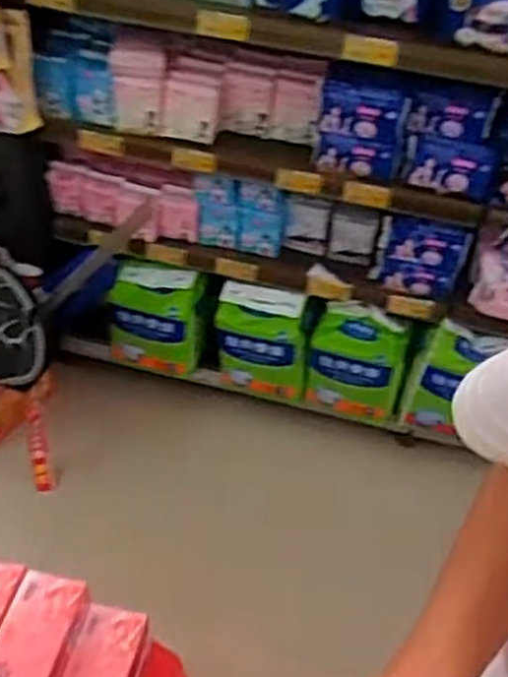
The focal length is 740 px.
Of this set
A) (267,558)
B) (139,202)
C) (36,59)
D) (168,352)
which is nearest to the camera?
(36,59)

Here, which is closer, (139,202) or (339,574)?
(139,202)

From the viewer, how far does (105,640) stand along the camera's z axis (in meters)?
0.852

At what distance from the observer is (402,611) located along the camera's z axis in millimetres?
1860

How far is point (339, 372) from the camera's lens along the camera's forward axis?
156.5 cm

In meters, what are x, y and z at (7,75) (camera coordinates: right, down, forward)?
(-0.409, -0.437, 1.236)

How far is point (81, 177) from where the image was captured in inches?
59.92

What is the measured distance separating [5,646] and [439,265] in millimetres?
1010

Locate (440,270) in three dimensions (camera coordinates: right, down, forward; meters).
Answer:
(0.364, -0.134, 1.445)

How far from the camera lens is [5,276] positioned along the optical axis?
1.355 meters

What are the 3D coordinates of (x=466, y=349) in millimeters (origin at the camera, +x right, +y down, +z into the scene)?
(427, 23, 1487)

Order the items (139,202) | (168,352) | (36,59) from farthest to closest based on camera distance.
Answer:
(168,352) > (139,202) > (36,59)

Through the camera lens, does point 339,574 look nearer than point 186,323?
No

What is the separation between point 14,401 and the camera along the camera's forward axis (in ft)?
5.166

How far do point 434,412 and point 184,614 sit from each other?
2.663 feet

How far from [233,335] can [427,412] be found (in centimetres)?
45.0

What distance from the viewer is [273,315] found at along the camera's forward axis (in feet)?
5.154

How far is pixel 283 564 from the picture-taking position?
184.8 centimetres

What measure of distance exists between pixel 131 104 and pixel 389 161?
0.477m

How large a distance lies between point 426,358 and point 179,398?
0.600m

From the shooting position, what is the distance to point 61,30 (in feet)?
4.274

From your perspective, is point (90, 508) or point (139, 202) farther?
point (90, 508)

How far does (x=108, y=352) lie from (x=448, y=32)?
1.031 metres
